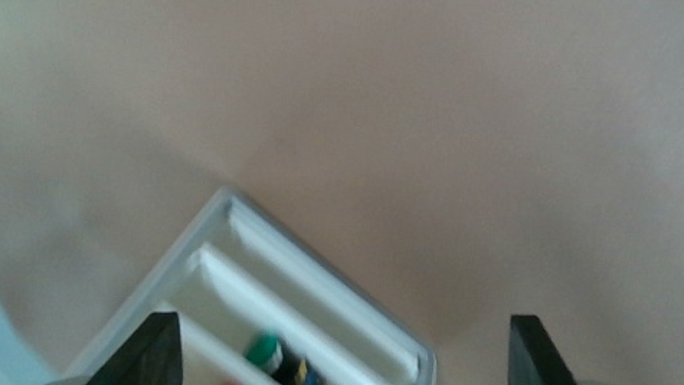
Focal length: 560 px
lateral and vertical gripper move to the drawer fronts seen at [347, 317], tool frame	2.3 centimetres left; 15.8 centimetres down
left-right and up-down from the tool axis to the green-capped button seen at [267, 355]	9.0 centimetres left; 16.1 centimetres down
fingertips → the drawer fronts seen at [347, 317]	42.0 centimetres
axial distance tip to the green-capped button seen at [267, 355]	31.5 centimetres
